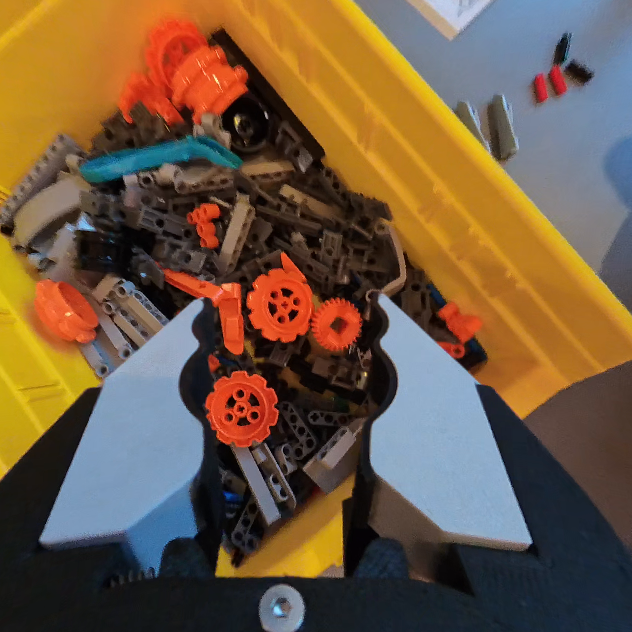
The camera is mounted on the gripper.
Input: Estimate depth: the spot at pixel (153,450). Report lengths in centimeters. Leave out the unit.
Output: 7.4
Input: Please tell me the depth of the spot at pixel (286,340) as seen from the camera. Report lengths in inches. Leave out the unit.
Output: 8.6
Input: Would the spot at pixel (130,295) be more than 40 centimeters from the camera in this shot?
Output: no
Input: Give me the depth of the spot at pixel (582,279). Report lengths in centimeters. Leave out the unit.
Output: 14.2
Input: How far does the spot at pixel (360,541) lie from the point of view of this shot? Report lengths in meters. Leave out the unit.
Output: 0.175
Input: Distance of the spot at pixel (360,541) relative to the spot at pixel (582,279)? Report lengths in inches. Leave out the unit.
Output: 5.5
